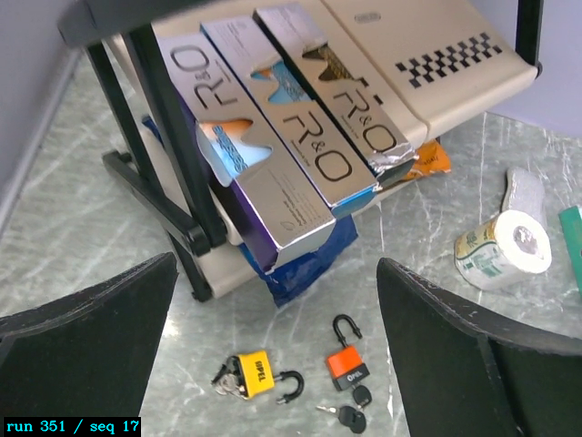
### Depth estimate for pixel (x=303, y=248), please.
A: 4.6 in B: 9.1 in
B

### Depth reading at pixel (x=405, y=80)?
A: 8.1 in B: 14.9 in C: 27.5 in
B

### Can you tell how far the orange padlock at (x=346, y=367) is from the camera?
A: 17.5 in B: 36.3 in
A

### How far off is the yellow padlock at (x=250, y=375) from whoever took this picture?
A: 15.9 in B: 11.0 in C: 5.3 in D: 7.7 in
A

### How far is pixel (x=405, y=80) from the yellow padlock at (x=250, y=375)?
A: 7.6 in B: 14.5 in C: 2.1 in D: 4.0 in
B

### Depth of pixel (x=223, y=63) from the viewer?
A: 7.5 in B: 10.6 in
B

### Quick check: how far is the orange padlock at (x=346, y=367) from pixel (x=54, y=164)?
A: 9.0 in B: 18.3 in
B

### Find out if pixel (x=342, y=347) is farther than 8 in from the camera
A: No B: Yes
B

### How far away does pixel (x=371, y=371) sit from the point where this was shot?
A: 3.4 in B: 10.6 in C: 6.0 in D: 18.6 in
D

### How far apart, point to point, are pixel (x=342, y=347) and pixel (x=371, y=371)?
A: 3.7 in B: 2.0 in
B

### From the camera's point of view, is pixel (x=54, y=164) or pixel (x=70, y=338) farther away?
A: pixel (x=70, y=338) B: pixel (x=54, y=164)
B

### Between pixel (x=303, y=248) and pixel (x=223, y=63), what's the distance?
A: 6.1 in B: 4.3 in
A

